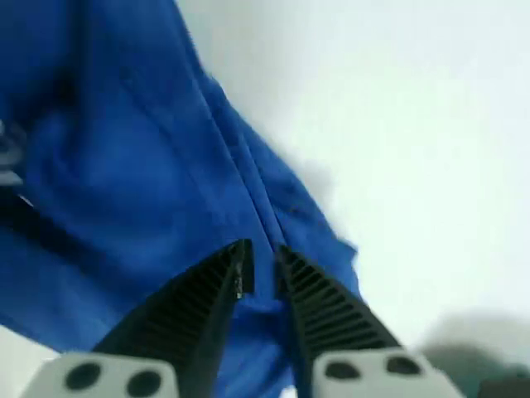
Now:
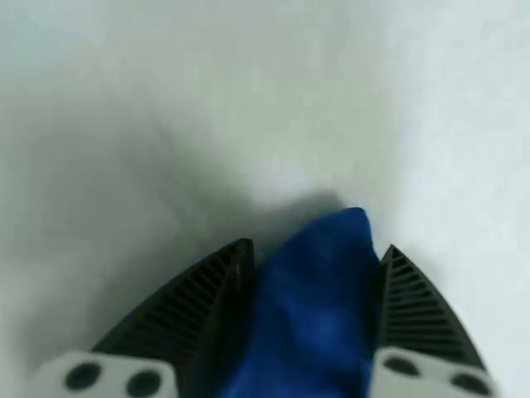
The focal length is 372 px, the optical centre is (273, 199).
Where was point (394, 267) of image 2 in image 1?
on the gripper
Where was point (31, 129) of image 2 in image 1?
out of view
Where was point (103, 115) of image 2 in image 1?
out of view
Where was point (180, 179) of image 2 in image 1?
out of view
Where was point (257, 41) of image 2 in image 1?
out of view
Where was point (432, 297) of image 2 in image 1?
on the gripper
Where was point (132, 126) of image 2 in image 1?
out of view
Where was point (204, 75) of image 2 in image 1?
out of view
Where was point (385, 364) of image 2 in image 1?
on the gripper
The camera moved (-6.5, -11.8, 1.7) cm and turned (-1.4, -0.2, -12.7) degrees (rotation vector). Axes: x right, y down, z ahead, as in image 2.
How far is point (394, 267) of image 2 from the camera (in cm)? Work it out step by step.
Same point in image 1: it moves with the camera, so can't triangulate
Depth ≈ 11.2 cm
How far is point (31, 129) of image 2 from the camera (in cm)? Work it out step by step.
Same point in image 1: out of view, so can't triangulate
Depth ≈ 10.8 cm
